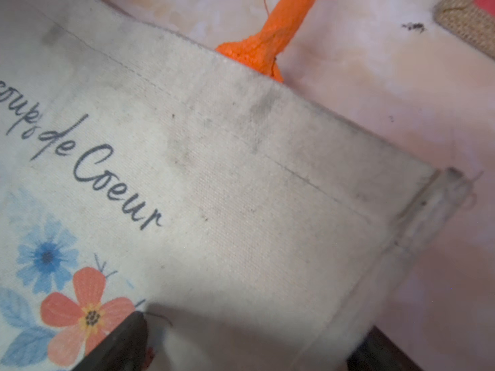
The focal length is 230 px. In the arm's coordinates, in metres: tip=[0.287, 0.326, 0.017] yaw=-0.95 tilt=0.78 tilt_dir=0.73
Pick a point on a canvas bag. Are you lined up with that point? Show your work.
Canvas bag: at (169, 191)
Spot straight below the gripper: (244, 322)
Error right in the picture ≈ -0.031 m
Error up in the picture ≈ 0.051 m
Picture right, in the arm's axes = (cos(yaw), sin(yaw)) = (cos(-0.95), sin(-0.95)) = (0.582, -0.813)
Picture up, in the arm's axes = (-sin(yaw), cos(yaw)) = (0.813, 0.582)
Move = error right × picture right + error up × picture up = -0.031 × (0.582, -0.813) + 0.051 × (0.813, 0.582) = (0.023, 0.055) m
Goal = tip + move = (0.287, 0.326) + (0.023, 0.055) = (0.310, 0.381) m
Length of the move = √(0.023² + 0.055²) = 0.060 m
Lined up (within 0.02 m)? 0.060 ≥ 0.02, so no
